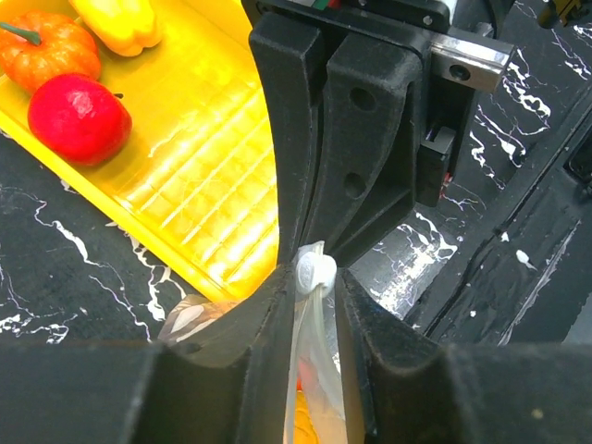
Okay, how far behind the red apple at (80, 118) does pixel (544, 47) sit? 16.6 centimetres
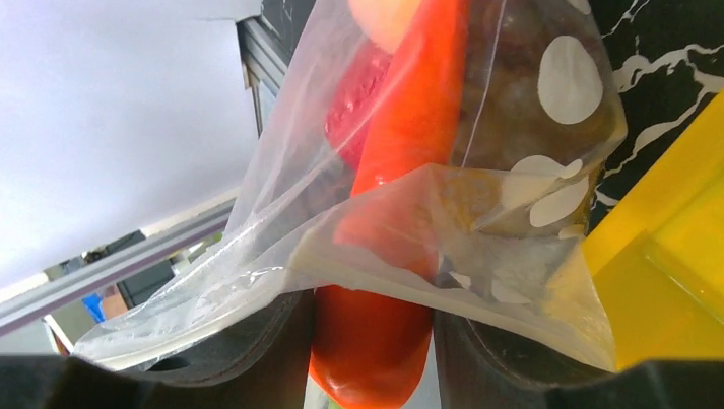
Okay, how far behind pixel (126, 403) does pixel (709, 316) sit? 15.1 centimetres
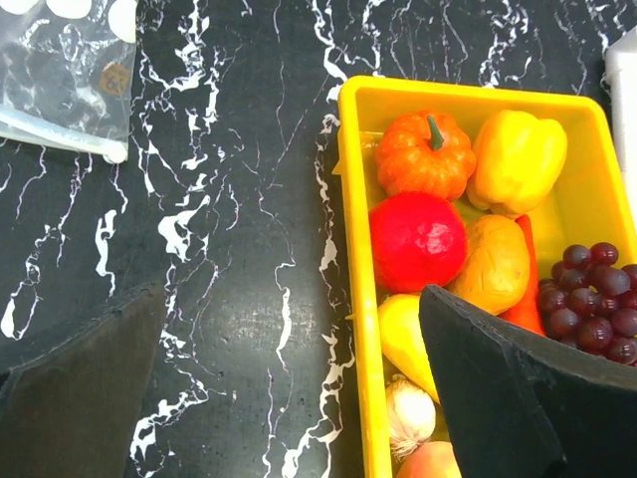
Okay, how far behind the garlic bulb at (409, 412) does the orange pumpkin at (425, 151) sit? 5.4 centimetres
